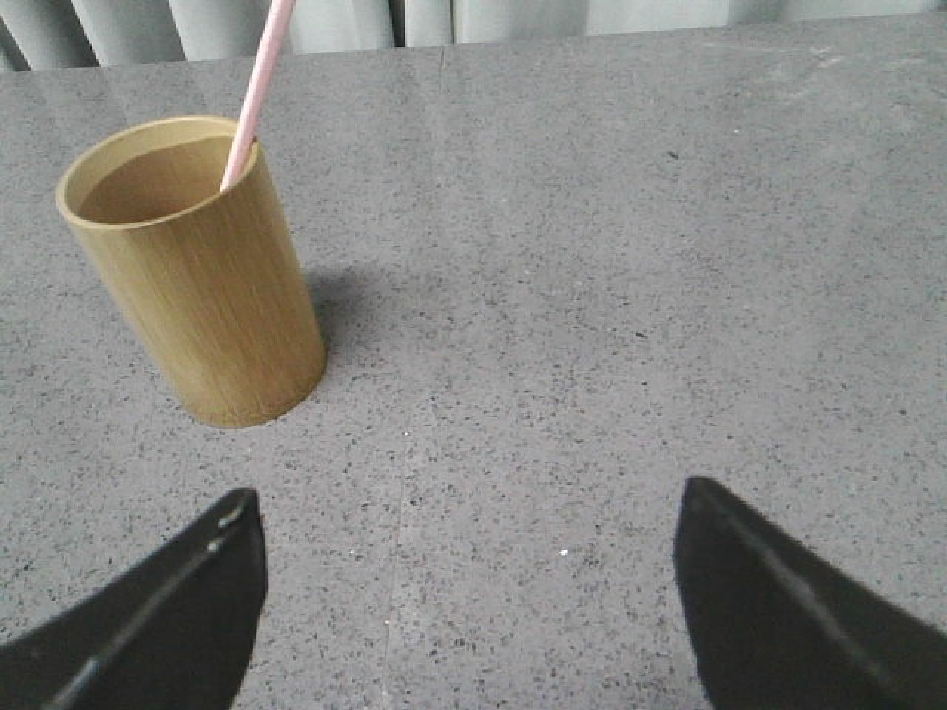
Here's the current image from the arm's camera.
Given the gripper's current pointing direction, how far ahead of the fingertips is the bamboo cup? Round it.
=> The approach depth from the fingertips to the bamboo cup is about 18 centimeters.
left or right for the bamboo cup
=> In this image, the bamboo cup sits on the gripper's left.
